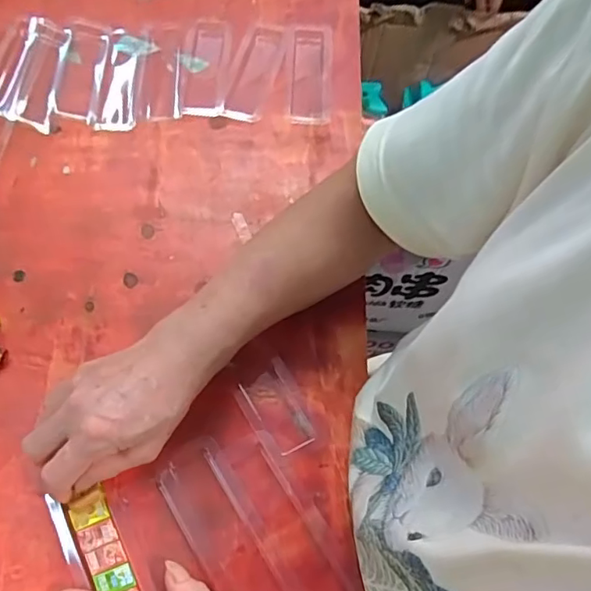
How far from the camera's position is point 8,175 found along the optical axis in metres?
0.490

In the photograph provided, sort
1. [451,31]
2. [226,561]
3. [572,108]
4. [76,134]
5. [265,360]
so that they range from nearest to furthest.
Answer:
1. [572,108]
2. [226,561]
3. [265,360]
4. [76,134]
5. [451,31]

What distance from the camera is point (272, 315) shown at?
38.7cm

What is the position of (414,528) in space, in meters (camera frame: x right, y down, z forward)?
(0.064, 0.128, 0.280)

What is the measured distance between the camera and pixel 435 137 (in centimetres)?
34.7

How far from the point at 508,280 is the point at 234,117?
37.1 centimetres

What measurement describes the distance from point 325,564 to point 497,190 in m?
0.251

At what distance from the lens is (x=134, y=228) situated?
1.556 feet

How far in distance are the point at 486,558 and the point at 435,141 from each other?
0.232 m

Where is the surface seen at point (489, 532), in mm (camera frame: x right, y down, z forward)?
(89, 112, 243)

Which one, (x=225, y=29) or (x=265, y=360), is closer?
(x=265, y=360)

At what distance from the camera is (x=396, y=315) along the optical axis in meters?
0.897

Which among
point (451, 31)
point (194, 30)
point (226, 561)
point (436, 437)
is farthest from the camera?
point (451, 31)

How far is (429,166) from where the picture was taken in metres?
0.344

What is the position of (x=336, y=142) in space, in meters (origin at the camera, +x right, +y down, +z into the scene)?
(0.033, -0.138, 0.557)

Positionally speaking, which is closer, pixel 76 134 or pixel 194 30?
pixel 76 134

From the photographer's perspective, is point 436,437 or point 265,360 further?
point 265,360

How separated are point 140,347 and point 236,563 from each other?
164mm

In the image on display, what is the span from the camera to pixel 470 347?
0.274 metres

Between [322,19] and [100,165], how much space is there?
0.297 metres

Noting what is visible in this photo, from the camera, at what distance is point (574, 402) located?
0.721 ft

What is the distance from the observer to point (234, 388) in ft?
1.346

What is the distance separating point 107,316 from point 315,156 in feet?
0.827
